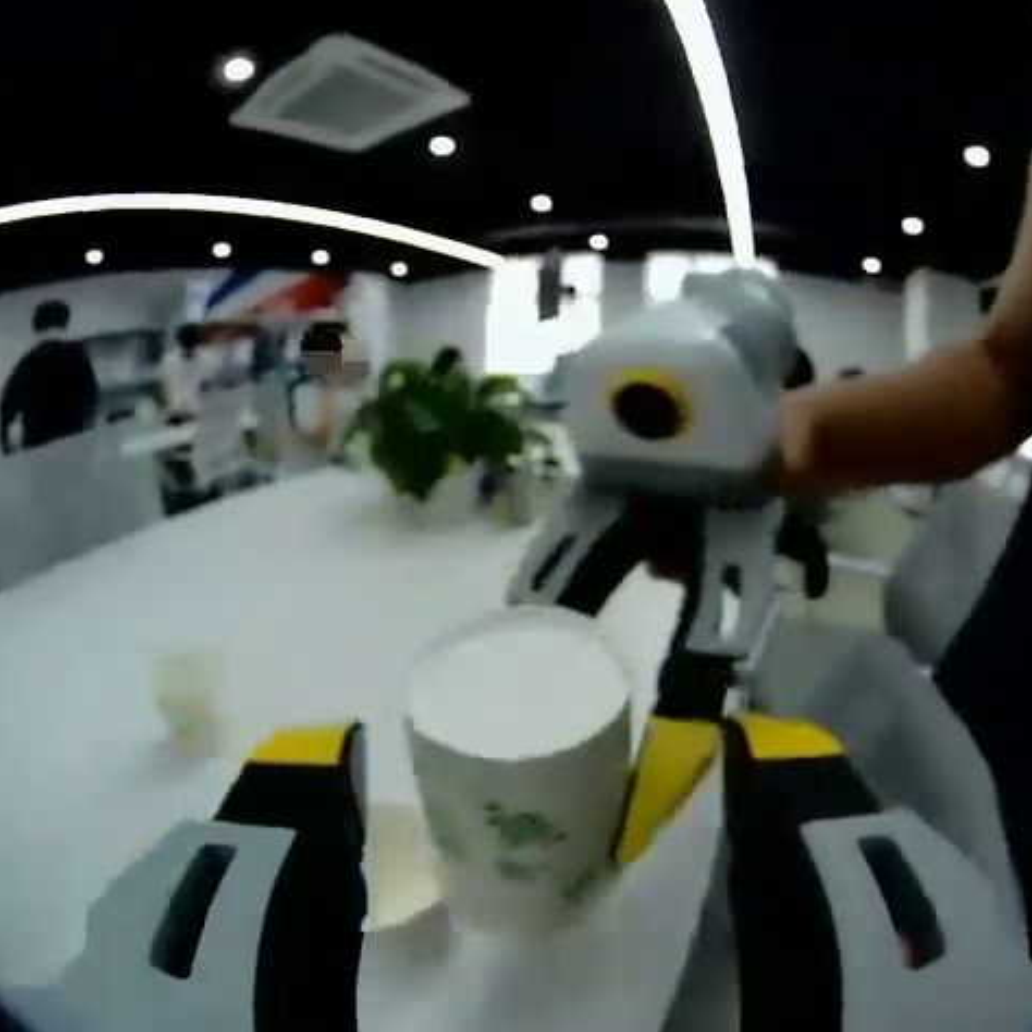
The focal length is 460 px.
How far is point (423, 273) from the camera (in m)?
5.95
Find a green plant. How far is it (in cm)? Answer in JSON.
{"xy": [427, 421], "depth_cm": 74.4}
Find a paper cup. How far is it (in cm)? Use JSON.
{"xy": [519, 719], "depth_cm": 9.1}
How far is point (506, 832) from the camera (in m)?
0.09
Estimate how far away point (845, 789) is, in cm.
6.2
